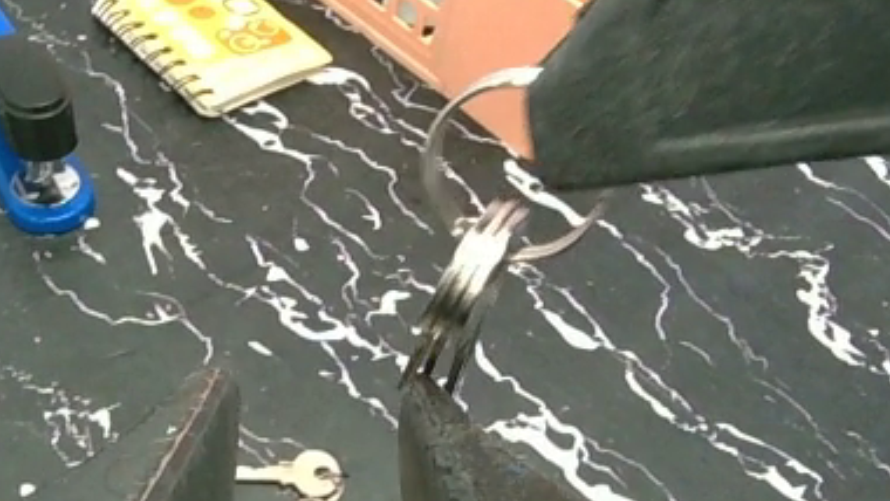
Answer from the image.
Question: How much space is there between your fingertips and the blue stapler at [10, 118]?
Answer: About 251 mm straight-line.

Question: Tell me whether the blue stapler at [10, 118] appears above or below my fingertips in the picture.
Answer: The blue stapler at [10, 118] appears above the fingertips in the picture.

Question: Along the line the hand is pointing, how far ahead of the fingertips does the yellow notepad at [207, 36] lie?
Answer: Approx. 318 mm.

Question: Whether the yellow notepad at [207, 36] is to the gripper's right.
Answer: no

